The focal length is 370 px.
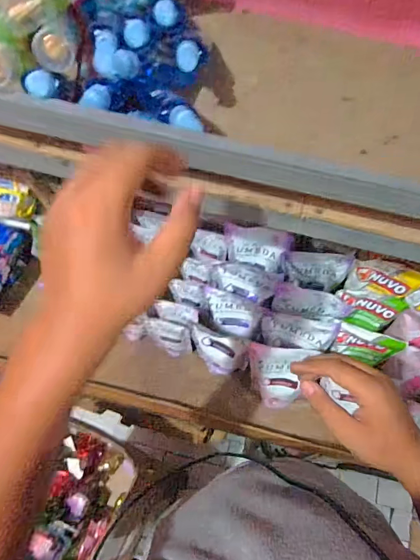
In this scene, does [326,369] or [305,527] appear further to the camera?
[326,369]

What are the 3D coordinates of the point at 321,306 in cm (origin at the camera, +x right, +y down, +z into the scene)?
(20.4, 5.2, 65.3)

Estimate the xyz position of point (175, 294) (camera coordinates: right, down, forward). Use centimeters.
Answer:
(-6.1, 3.5, 74.6)

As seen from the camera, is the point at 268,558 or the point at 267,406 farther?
the point at 267,406

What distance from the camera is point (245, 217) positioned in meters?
0.705

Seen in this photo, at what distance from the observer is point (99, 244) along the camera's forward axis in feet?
0.835

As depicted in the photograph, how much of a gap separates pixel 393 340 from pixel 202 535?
420 mm

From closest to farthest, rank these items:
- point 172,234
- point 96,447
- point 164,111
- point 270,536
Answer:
point 172,234, point 270,536, point 164,111, point 96,447

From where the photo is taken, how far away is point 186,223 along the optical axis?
0.908ft

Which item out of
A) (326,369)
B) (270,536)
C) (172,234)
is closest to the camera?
(172,234)

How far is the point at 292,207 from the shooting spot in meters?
0.419

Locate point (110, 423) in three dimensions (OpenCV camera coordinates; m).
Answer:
(-0.283, 0.427, 1.093)

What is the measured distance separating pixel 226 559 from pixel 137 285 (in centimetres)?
25.4

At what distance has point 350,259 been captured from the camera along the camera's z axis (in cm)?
66.8

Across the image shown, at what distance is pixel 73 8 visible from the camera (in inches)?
19.56

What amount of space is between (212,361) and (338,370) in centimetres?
39.1

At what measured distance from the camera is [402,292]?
0.664 meters

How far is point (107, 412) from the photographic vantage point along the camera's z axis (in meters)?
1.107

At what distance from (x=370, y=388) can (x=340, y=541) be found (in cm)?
13.6

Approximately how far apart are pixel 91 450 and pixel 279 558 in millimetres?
753

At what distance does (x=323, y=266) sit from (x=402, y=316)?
178mm

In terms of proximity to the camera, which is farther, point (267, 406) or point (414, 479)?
point (267, 406)

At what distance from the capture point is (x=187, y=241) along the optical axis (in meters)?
0.280
